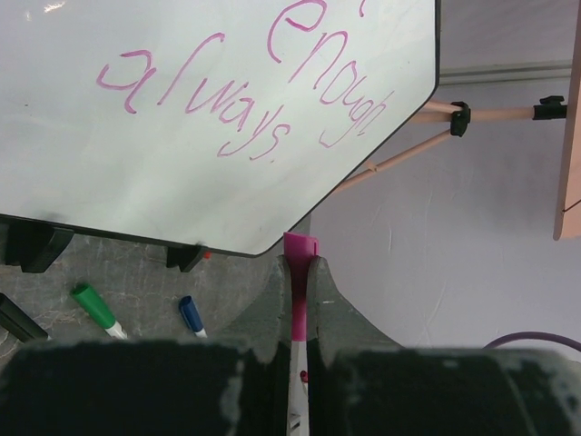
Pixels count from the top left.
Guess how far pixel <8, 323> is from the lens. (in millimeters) 218 mm
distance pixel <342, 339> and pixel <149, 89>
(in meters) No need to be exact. 0.17 m
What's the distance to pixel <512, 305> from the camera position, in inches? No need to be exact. 27 in
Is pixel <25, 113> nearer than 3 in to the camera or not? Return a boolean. false
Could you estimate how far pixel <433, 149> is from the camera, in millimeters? 802 mm
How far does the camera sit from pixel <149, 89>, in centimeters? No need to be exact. 20 cm
